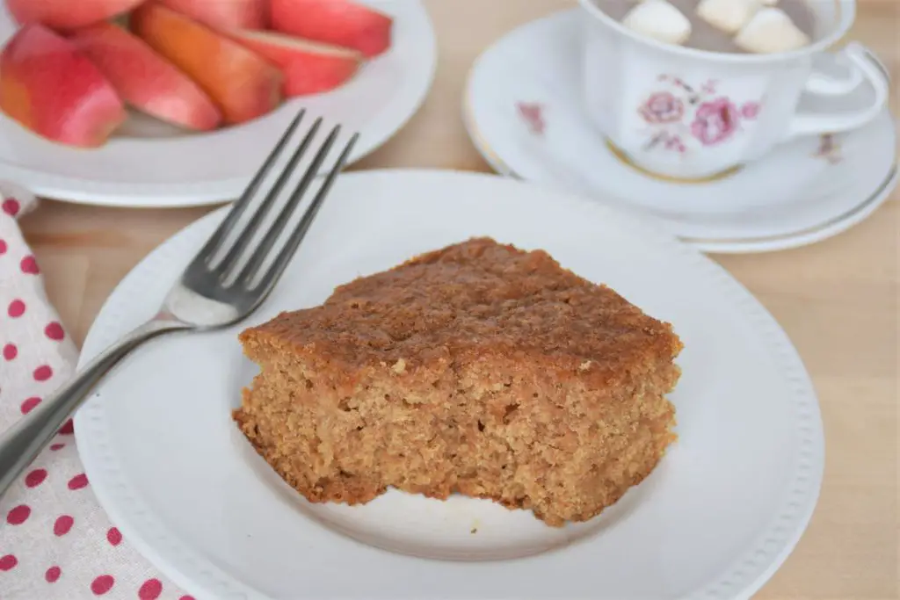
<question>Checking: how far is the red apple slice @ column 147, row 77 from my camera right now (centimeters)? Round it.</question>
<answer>The red apple slice @ column 147, row 77 sits about 40 cm away.</answer>
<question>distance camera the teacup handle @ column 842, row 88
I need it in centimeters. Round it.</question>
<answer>It's roughly 40 cm from the lens.</answer>
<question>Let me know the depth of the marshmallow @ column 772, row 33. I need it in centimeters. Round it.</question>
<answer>Estimated at 38 cm.</answer>
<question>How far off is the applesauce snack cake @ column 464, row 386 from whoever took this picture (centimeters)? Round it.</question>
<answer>Depth: 32 cm.</answer>
